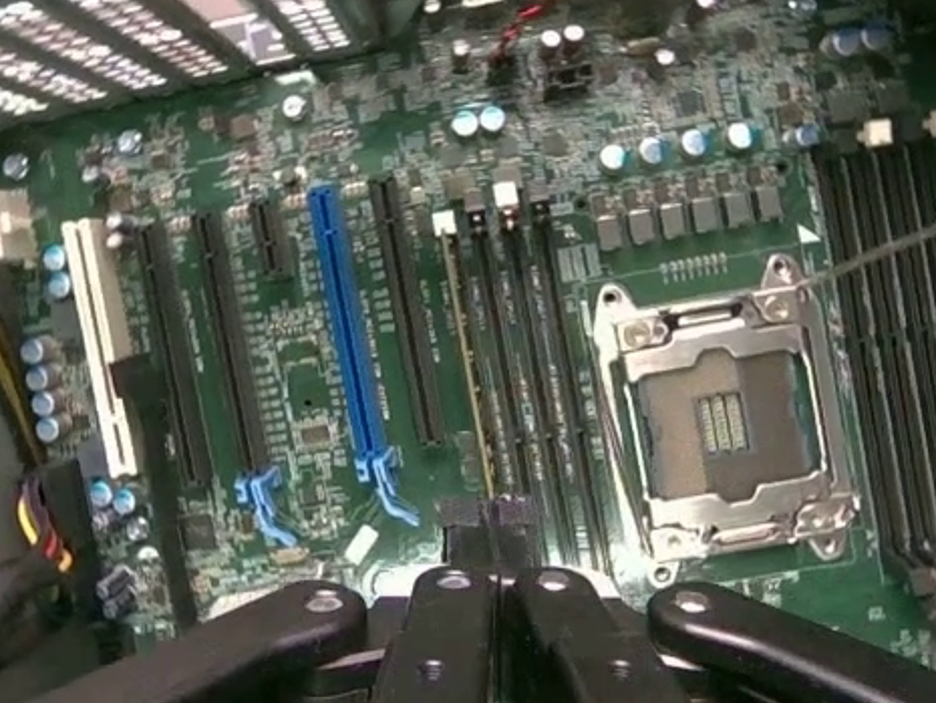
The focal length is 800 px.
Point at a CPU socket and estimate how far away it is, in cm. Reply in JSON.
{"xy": [723, 419], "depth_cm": 26.2}
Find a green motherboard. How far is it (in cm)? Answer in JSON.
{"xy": [401, 228], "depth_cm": 26.0}
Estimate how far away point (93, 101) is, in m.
0.264
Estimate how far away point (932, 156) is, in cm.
25.3
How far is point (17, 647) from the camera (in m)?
0.224
